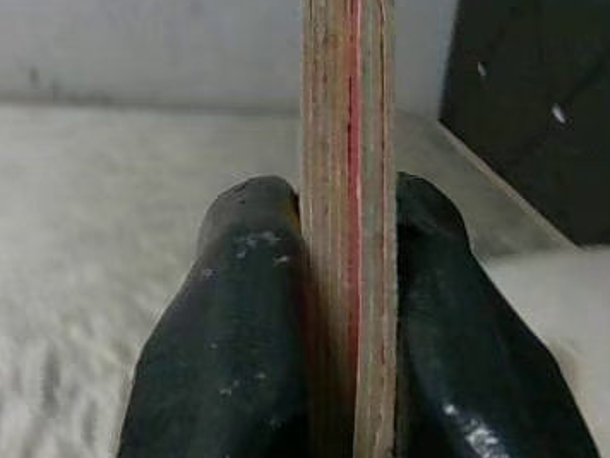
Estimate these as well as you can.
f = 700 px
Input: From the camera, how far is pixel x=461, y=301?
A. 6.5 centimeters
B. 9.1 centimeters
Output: A.
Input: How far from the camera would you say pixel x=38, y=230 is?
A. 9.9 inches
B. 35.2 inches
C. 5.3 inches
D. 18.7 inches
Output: B.
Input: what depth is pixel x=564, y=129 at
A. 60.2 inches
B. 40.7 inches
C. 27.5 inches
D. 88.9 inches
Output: B.
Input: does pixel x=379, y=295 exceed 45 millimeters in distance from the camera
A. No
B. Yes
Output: B.
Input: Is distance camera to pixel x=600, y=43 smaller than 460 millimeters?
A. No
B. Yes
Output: A.
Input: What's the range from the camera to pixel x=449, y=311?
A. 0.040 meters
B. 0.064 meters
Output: B.
